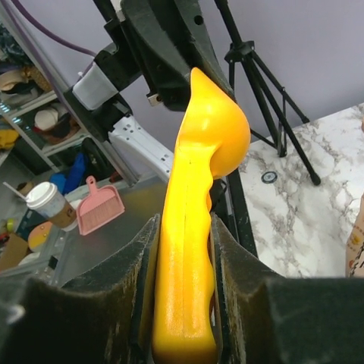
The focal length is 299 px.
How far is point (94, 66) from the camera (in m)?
0.456
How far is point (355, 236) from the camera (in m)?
0.401
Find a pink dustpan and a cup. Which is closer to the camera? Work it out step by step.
Pink dustpan: at (99, 208), depth ≈ 88.5 cm
Cup: at (44, 201), depth ≈ 80.3 cm
Comparison: 80.3 < 88.5
Closer to the camera: cup
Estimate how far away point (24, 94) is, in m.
2.145
